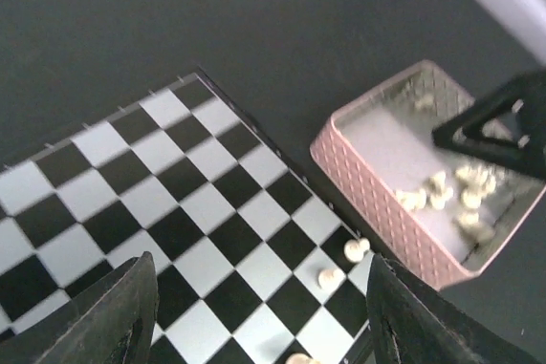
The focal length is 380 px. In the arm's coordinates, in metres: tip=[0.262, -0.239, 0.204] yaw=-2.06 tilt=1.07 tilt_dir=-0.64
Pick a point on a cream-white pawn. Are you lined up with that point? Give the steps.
Cream-white pawn: pixel (357, 247)
Where the gripper would land if it went straight down: (189, 354)
Gap right in the picture ≈ 0.121 m
Gap up in the picture ≈ 0.078 m
Picture right, in the arm's axes = (cos(yaw), sin(yaw)) = (cos(-2.06), sin(-2.06)) = (-0.470, -0.883)
Picture up, in the arm's axes = (-sin(yaw), cos(yaw)) = (0.883, -0.470)
Move = gap right × picture right + gap up × picture up = 0.121 × (-0.470, -0.883) + 0.078 × (0.883, -0.470) = (0.012, -0.144) m
Target = tip + move = (0.262, -0.239) + (0.012, -0.144) = (0.274, -0.383) m
Distance to move = √(0.012² + (-0.144)²) = 0.144 m
Lined up (within 0.02 m)? 0.144 ≥ 0.02, so no
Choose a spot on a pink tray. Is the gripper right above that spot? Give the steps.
Pink tray: pixel (373, 147)
Where the gripper would land if it went straight down: (189, 354)
Gap right in the picture ≈ 0.164 m
Gap up in the picture ≈ 0.194 m
Picture right, in the arm's axes = (cos(yaw), sin(yaw)) = (cos(-2.06), sin(-2.06)) = (-0.470, -0.883)
Picture up, in the arm's axes = (-sin(yaw), cos(yaw)) = (0.883, -0.470)
Move = gap right × picture right + gap up × picture up = 0.164 × (-0.470, -0.883) + 0.194 × (0.883, -0.470) = (0.094, -0.236) m
Target = tip + move = (0.262, -0.239) + (0.094, -0.236) = (0.356, -0.475) m
Distance to move = √(0.094² + (-0.236)²) = 0.254 m
Lined up (within 0.02 m)? 0.254 ≥ 0.02, so no
